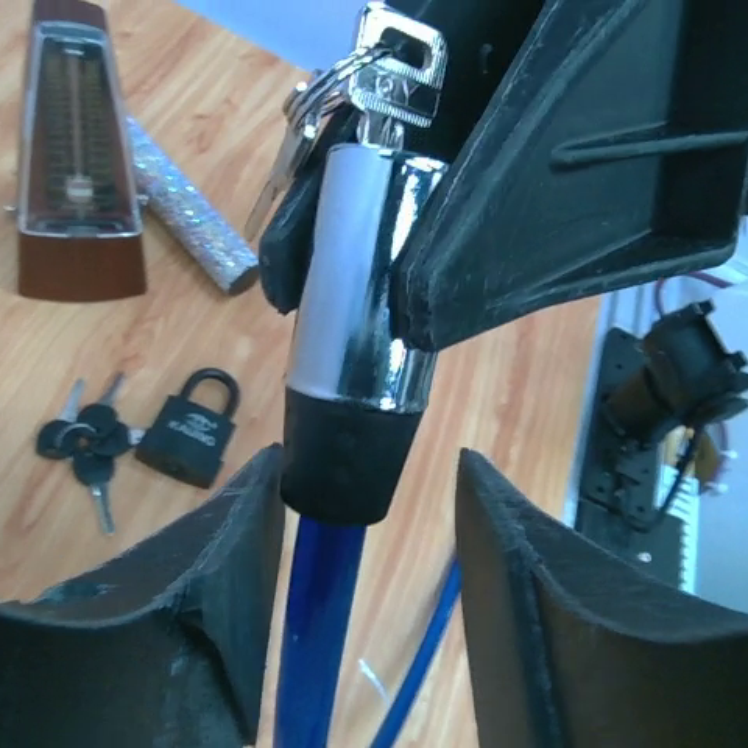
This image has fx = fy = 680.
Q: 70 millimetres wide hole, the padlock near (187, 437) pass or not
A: Yes
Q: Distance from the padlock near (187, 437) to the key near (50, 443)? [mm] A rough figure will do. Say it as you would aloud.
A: Eighty-nine millimetres
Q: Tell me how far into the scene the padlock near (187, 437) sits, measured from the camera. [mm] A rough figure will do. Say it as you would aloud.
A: Four hundred fifty-eight millimetres
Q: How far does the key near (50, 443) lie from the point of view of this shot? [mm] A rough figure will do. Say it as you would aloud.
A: Four hundred forty-five millimetres
